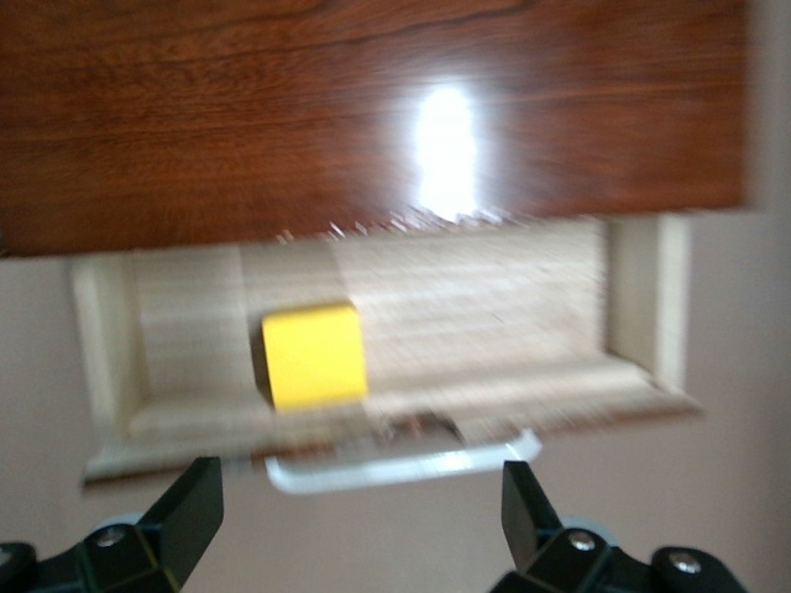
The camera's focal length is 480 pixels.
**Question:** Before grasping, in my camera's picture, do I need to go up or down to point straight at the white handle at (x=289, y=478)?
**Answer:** down

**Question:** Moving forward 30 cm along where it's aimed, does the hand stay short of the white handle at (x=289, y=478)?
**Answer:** no

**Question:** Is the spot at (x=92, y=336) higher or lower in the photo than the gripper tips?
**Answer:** higher

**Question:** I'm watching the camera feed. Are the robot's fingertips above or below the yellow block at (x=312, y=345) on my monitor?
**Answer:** below

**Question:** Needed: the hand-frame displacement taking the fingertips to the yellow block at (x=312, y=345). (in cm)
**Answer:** left: 3.7 cm, up: 2.1 cm, forward: 11.0 cm

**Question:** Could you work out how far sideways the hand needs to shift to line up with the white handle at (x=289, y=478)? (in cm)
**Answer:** left: 5.3 cm

